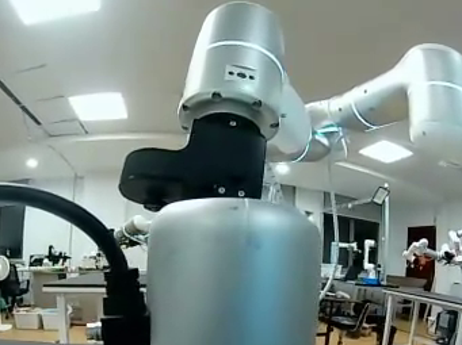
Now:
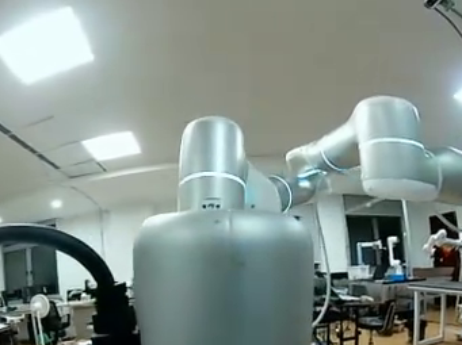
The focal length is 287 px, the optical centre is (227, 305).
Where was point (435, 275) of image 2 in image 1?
[408, 284]
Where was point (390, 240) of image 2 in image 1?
[367, 243]
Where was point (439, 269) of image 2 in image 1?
[412, 280]
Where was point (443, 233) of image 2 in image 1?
[425, 242]
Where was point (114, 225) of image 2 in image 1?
[87, 193]
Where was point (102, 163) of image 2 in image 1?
[85, 123]
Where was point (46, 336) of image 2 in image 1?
[3, 301]
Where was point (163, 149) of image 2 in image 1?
[151, 116]
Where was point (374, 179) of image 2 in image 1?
[430, 122]
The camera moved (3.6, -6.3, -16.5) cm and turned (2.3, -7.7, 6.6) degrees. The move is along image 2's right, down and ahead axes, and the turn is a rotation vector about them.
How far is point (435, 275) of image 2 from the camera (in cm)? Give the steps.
In image 1: (408, 284)
Lens distortion: too large to triangulate
Estimated depth ≈ 427.6 cm
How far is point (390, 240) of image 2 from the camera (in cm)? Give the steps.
In image 1: (367, 243)
Lens distortion: too large to triangulate
Estimated depth ≈ 410.0 cm
